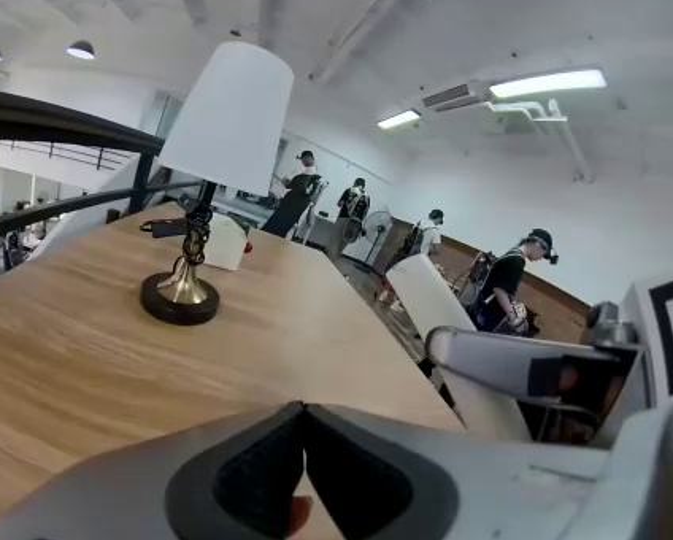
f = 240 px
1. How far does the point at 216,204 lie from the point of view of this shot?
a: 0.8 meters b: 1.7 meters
b
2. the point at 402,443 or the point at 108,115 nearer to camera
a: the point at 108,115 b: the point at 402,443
b
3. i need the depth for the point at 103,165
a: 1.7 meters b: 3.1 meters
b
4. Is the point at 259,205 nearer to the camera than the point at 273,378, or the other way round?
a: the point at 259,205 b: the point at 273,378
b
